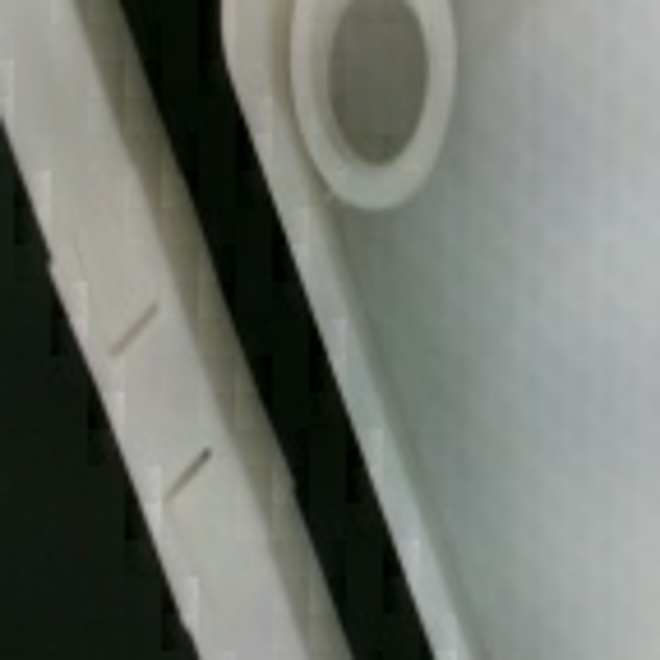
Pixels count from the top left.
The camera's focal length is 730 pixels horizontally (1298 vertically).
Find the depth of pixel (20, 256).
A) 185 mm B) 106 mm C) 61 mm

A) 185 mm

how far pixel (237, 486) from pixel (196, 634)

20 mm.

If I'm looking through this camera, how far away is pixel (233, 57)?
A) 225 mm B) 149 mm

B) 149 mm

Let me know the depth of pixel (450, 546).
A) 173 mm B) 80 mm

A) 173 mm

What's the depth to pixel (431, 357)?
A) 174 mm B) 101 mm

A) 174 mm

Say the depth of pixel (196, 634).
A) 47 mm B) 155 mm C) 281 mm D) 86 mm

B) 155 mm

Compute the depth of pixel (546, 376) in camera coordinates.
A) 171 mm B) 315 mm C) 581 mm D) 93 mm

A) 171 mm

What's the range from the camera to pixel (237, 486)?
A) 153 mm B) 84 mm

A) 153 mm

